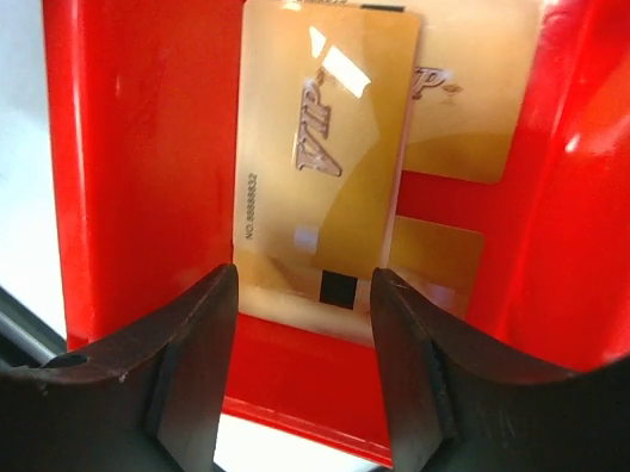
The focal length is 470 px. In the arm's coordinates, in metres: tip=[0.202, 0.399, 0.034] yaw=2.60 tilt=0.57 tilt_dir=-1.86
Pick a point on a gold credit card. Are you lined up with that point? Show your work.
Gold credit card: pixel (327, 70)
Spot straight below the gripper: (314, 248)
Gap right in the picture ≈ 0.003 m
Gap up in the picture ≈ 0.063 m
Picture right, in the arm's axes = (cos(yaw), sin(yaw)) = (cos(2.60), sin(2.60)) = (-0.857, 0.516)
Picture up, in the arm's axes = (-sin(yaw), cos(yaw)) = (-0.516, -0.857)
Move = gap right × picture right + gap up × picture up = 0.003 × (-0.857, 0.516) + 0.063 × (-0.516, -0.857) = (-0.035, -0.052) m
Target = tip + move = (0.202, 0.399) + (-0.035, -0.052) = (0.167, 0.347) m
Length of the move = √((-0.035)² + (-0.052)²) = 0.063 m
Lined up (within 0.02 m)? 0.063 ≥ 0.02, so no
